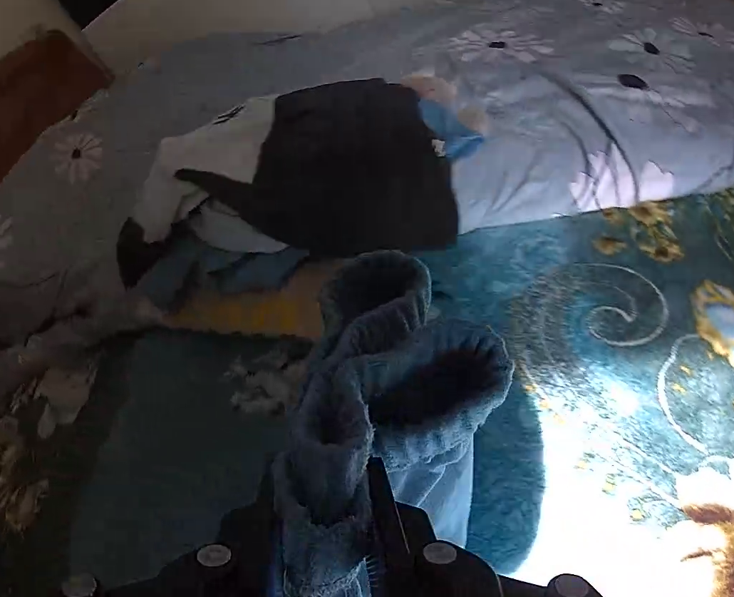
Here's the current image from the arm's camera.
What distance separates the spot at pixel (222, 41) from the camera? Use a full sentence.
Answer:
In this image, the depth of the spot at pixel (222, 41) is roughly 119.0cm.
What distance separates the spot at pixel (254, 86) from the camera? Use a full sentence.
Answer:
In this image, the depth of the spot at pixel (254, 86) is roughly 95.1cm.
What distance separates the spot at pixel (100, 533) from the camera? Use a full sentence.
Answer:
In this image, the depth of the spot at pixel (100, 533) is roughly 35.2cm.
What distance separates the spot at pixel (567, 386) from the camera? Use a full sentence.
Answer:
In this image, the depth of the spot at pixel (567, 386) is roughly 29.7cm.
